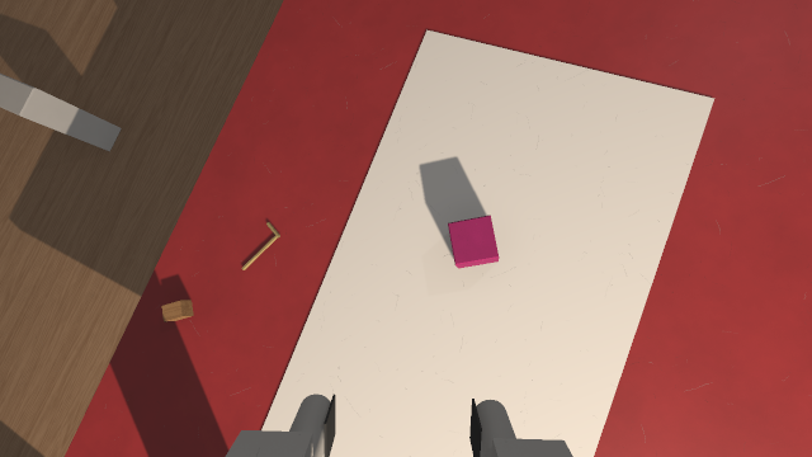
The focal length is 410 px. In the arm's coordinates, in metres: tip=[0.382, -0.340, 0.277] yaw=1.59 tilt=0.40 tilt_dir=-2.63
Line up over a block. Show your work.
Block: at (473, 241)
Where the gripper would land: (456, 346)
Offset right in the picture ~ 0.020 m
Offset up in the picture ~ 0.103 m
Picture right, in the arm's axes = (cos(yaw), sin(yaw)) = (cos(1.59), sin(1.59)) = (-0.019, 1.000)
Picture up, in the arm's axes = (-sin(yaw), cos(yaw)) = (-1.000, -0.019)
Move = offset right * picture right + offset up * picture up = 0.020 * (-0.019, 1.000) + 0.103 * (-1.000, -0.019) = (-0.103, 0.018) m
Target = tip + move = (0.382, -0.340) + (-0.103, 0.018) = (0.279, -0.322) m
Length of the move = sqrt((-0.103)**2 + 0.018**2) = 0.105 m
Already lined up (within 0.02 m)? 0.105 >= 0.02, so no
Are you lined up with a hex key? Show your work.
Hex key: at (264, 248)
Where the gripper would land: (456, 346)
Offset right in the picture ~ -0.224 m
Offset up in the picture ~ 0.101 m
Picture right, in the arm's axes = (cos(yaw), sin(yaw)) = (cos(1.59), sin(1.59)) = (-0.019, 1.000)
Picture up, in the arm's axes = (-sin(yaw), cos(yaw)) = (-1.000, -0.019)
Move = offset right * picture right + offset up * picture up = -0.224 * (-0.019, 1.000) + 0.101 * (-1.000, -0.019) = (-0.097, -0.226) m
Target = tip + move = (0.382, -0.340) + (-0.097, -0.226) = (0.285, -0.566) m
Length of the move = sqrt((-0.097)**2 + (-0.226)**2) = 0.246 m
Lined up (within 0.02 m)? 0.246 >= 0.02, so no
